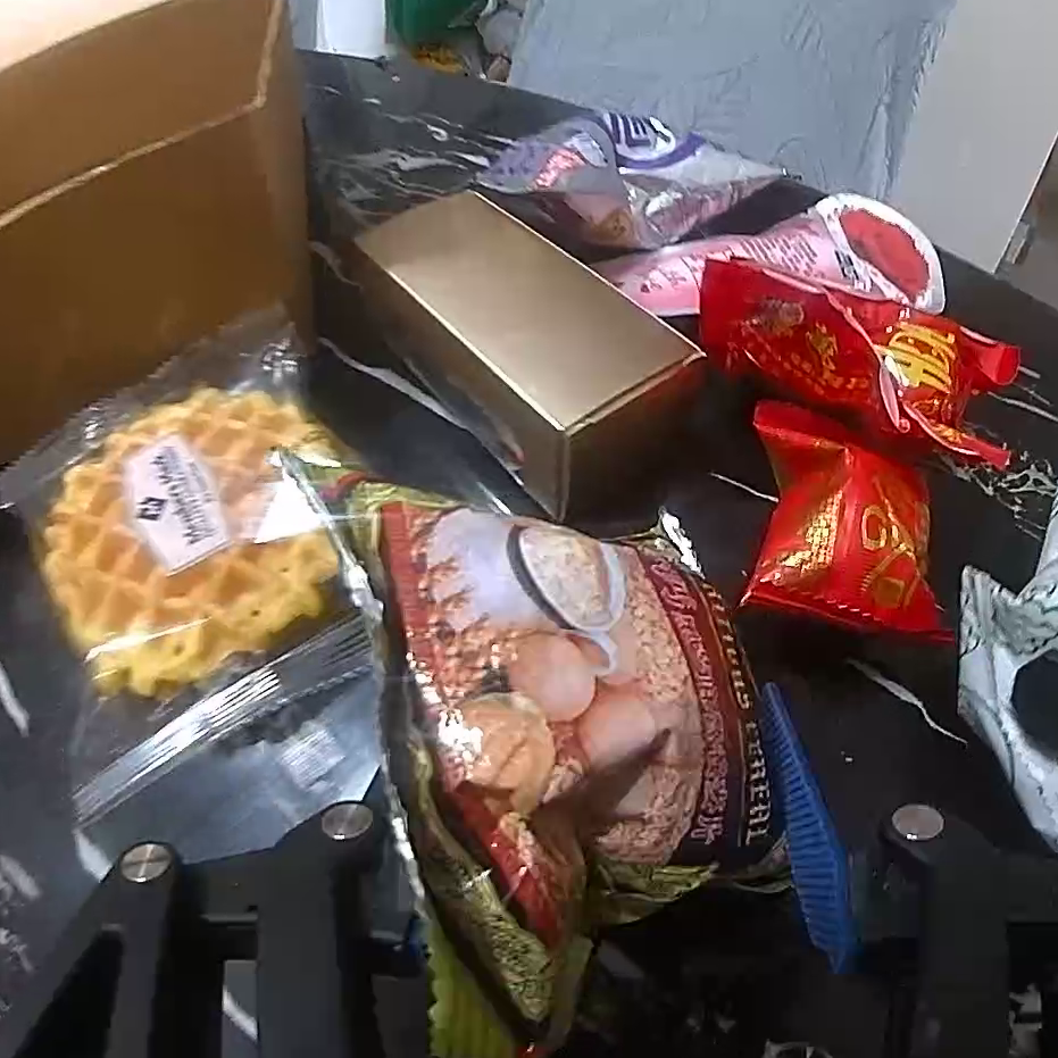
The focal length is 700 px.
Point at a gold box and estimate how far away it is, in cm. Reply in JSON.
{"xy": [514, 351], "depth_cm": 15.7}
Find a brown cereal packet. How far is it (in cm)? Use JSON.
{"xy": [559, 715], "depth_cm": 7.4}
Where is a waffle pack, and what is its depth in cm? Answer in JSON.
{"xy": [196, 533], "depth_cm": 13.1}
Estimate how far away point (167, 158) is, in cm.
12.9
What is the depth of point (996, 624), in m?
0.117
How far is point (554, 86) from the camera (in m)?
0.593
